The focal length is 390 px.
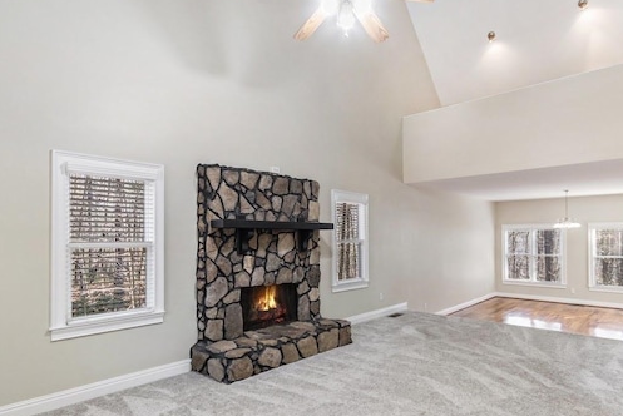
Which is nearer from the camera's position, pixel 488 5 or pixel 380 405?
pixel 380 405

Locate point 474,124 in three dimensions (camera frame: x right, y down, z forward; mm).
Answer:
(2519, -1276, 5979)

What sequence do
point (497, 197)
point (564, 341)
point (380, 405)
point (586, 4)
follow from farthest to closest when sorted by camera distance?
point (497, 197) > point (586, 4) > point (564, 341) > point (380, 405)

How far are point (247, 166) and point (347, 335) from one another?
2.40 metres

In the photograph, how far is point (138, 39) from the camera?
12.8 ft

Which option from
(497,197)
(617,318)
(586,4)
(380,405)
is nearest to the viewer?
(380,405)

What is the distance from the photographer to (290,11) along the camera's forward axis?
525cm

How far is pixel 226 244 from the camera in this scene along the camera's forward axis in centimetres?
434

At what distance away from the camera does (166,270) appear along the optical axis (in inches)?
156

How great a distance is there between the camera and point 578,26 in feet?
19.9

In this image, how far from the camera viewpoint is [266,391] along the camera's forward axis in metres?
3.41

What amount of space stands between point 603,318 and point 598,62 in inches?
203

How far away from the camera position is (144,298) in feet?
12.7

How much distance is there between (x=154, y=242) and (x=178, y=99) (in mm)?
1456

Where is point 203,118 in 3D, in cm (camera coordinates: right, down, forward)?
(-114, -94, 434)

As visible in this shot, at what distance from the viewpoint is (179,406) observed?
3.19 m

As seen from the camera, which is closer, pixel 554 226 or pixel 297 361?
pixel 297 361

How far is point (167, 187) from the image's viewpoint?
158 inches

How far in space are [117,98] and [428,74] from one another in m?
6.04

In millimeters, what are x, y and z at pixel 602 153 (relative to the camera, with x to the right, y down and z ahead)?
(3650, -681, 4736)

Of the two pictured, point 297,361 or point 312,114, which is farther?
point 312,114

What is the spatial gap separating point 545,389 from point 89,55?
16.1 feet

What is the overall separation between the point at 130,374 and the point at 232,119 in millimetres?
2805
